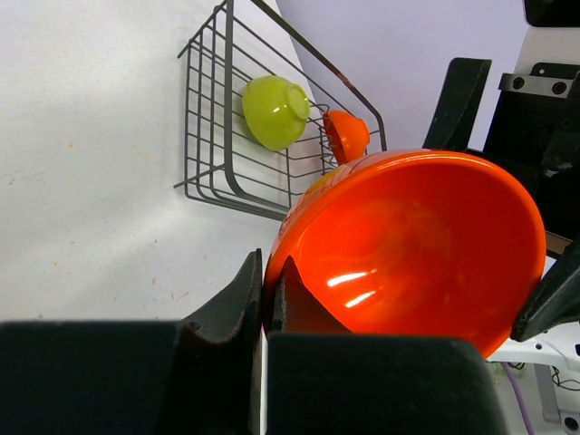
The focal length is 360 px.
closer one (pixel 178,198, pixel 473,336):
Pixel 473,336.
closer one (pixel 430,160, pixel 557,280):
Pixel 430,160.
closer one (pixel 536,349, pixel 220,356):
Pixel 220,356.
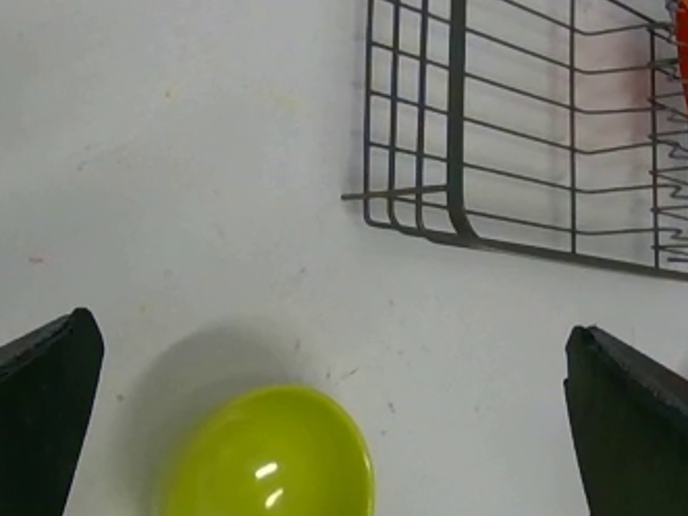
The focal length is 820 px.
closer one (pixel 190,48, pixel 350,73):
Pixel 190,48.
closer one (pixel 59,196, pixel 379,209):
Pixel 59,196.
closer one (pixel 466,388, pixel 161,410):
Pixel 161,410.
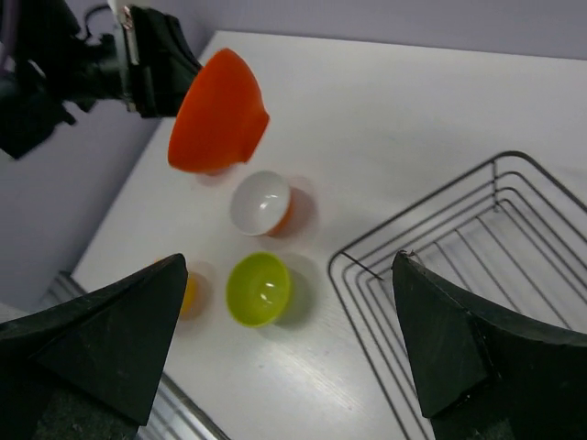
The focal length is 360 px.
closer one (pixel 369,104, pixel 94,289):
Pixel 369,104.
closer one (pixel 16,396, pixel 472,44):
Pixel 16,396.
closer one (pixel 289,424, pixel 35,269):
Pixel 289,424.
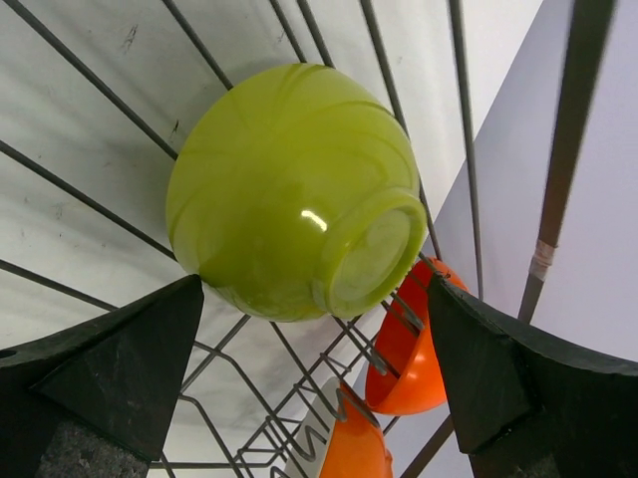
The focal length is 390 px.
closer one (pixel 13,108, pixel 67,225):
Pixel 13,108.
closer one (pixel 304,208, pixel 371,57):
Pixel 304,208.
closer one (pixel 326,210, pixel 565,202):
Pixel 326,210.
